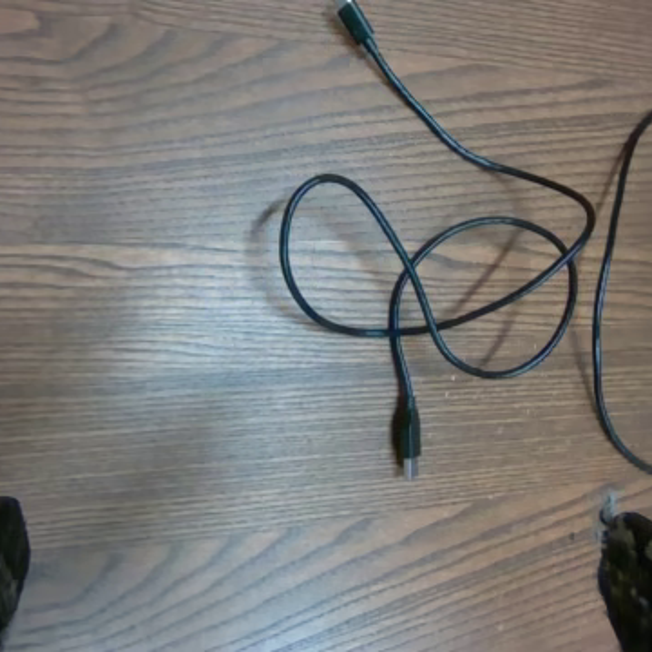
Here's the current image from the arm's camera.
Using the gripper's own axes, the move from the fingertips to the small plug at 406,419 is 51 millimetres to the right, 133 millimetres down and 222 millimetres forward.
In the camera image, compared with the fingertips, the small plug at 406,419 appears higher.
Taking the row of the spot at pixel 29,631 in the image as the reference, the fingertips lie above it.
